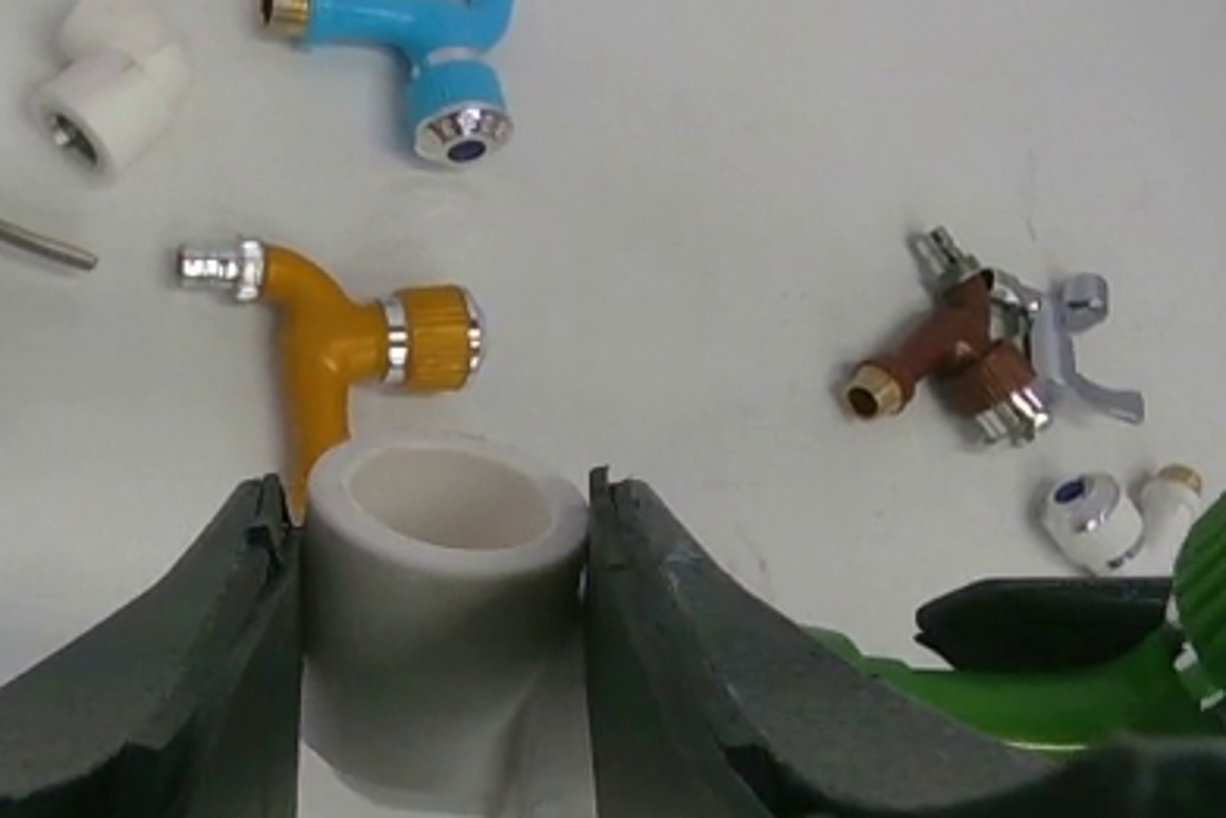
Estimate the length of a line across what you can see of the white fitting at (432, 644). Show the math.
True span ≈ 4.4 cm
Edge pixels: (416, 805), (453, 441)
Span in the image = √((453 - 416)² + (805 - 441)²) = 366 px
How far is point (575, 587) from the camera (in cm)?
13.7
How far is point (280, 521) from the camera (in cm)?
12.6
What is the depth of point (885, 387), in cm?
52.8
